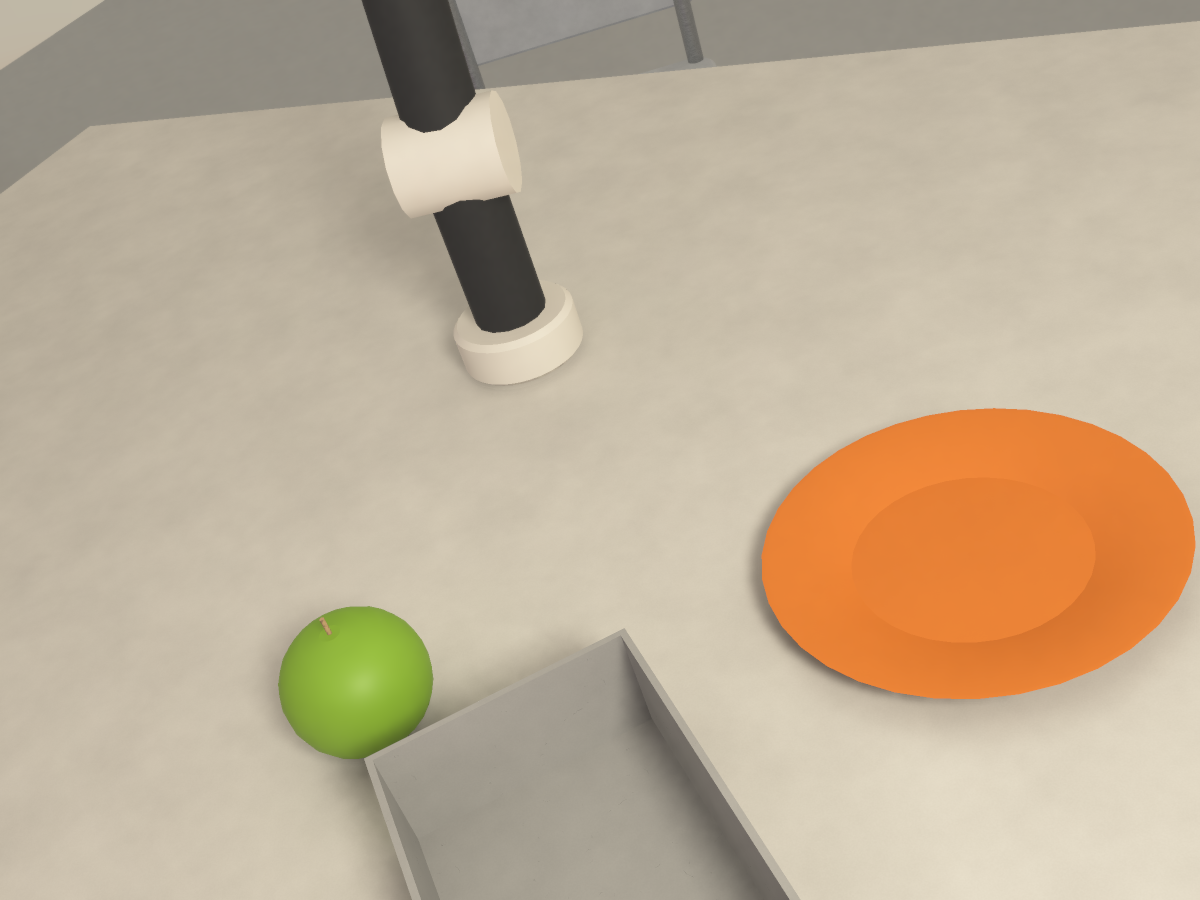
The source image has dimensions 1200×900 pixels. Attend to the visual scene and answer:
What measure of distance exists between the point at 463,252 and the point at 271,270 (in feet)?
1.19

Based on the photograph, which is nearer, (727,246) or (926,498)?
(926,498)

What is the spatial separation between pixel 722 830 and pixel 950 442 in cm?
27.0

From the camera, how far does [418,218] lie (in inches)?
47.14

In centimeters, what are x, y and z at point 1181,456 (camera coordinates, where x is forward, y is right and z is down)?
(71.0, 30.5, 0.3)

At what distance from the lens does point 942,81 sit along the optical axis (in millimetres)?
1127

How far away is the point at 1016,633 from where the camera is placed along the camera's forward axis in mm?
642

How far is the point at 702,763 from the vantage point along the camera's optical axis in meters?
0.56

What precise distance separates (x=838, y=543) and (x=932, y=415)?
10.4cm

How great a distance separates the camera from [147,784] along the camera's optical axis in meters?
0.73

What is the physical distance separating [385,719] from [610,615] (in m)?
0.14

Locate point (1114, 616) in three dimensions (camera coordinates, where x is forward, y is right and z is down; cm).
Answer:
(62.4, 23.7, 7.7)

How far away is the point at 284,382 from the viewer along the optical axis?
1032 mm

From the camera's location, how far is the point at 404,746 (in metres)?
0.61

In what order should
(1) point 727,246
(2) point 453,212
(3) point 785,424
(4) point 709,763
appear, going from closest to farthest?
(4) point 709,763 → (3) point 785,424 → (2) point 453,212 → (1) point 727,246

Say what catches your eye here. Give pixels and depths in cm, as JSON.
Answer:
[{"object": "plate", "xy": [978, 553], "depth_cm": 68.9}]

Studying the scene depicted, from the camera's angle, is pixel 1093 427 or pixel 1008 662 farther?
pixel 1093 427

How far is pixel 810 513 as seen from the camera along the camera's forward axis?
28.91 inches
